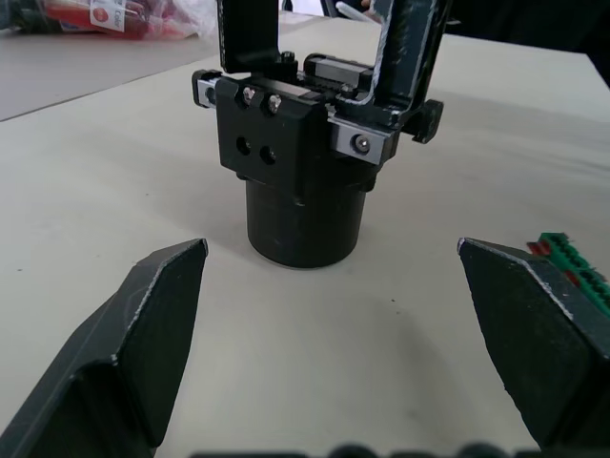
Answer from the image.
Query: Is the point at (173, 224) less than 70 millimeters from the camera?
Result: No.
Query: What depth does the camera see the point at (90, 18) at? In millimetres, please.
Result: 380 millimeters.
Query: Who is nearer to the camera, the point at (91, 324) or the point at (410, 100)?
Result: The point at (91, 324).
